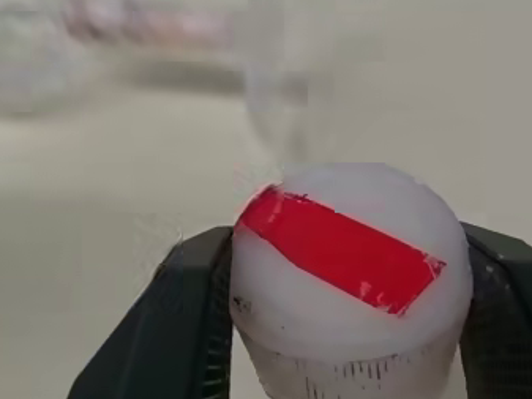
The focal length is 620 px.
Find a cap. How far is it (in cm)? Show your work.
Position in the image: (348, 290)
Opposite edges: (232, 262), (468, 262)
Apparent size = 468 − 232 = 236 px
Physical size ≈ 3.1 cm
Depth = focal length × physical size ÷ apparent size = 620 × 3.1 ÷ 236 = 8.1 cm
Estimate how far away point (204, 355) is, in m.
0.065
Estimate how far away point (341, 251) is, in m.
0.078
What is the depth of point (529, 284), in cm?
7.1
